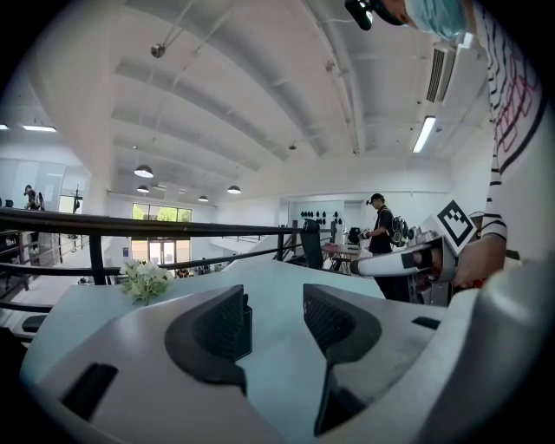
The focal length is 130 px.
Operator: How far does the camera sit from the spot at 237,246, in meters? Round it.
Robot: 6.11 m
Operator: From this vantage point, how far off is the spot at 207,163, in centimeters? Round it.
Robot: 493 cm
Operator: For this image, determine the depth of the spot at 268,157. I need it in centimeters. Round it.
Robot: 494 cm
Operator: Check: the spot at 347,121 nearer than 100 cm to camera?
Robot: no
